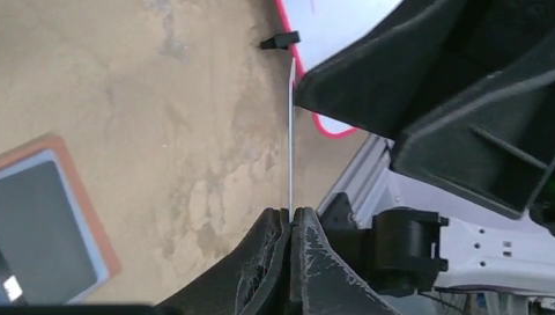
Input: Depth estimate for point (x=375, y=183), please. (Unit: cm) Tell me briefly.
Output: In this image, the depth of point (x=375, y=183) is roughly 77.9 centimeters.
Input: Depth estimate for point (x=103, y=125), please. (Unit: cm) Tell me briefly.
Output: In this image, the depth of point (x=103, y=125) is roughly 36.8 centimeters.
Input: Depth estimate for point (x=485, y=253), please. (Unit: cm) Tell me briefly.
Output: In this image, the depth of point (x=485, y=253) is roughly 48.7 centimeters.
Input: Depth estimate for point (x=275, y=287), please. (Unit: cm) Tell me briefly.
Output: In this image, the depth of point (x=275, y=287) is roughly 9.0 centimeters.
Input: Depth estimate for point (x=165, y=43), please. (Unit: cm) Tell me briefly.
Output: In this image, the depth of point (x=165, y=43) is roughly 42.8 centimeters.
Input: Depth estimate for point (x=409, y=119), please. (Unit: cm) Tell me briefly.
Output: In this image, the depth of point (x=409, y=119) is roughly 23.1 centimeters.
